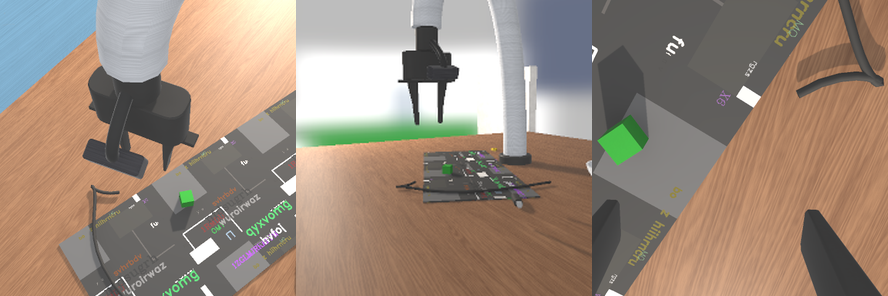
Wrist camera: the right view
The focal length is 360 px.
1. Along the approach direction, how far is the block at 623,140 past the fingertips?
105 millimeters
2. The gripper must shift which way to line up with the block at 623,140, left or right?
left
